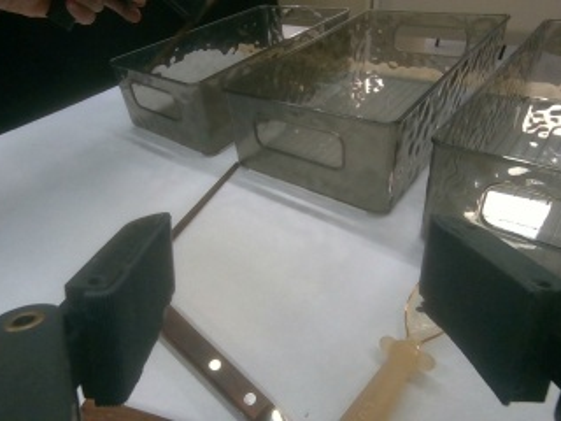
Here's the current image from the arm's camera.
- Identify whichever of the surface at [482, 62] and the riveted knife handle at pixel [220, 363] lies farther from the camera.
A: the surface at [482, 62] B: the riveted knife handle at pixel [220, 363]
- A
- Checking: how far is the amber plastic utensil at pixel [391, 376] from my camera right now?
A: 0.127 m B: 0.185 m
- B
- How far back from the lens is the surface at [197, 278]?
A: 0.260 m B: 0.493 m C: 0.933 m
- A
